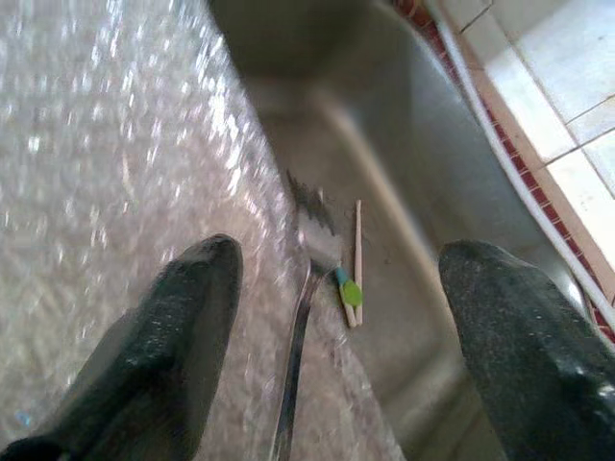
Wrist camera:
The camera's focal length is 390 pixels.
Say the depth of pixel (20, 303).
The range from the camera to pixel (20, 303) is 8.1 cm.
How far do you reckon pixel (190, 138) is from pixel (20, 303)?
The real-world distance between pixel (190, 138) and pixel (20, 303) is approximately 6.4 cm.
What depth does the camera see pixel (86, 201) at?
By my estimate, pixel (86, 201) is 9.7 cm from the camera.
What's the distance to pixel (356, 221) from the camera position?
The range from the camera to pixel (356, 221) is 43.0 cm.
What distance is pixel (363, 153) from the camera at?
In this image, the depth of pixel (363, 153) is roughly 46.7 cm.
Is pixel (593, 68) more distant from the camera than 25 cm? (yes/no)
yes
Which one is closer up, pixel (190, 138) or pixel (430, 168)?
Of pixel (190, 138) and pixel (430, 168), the one in front from the camera's view is pixel (190, 138).
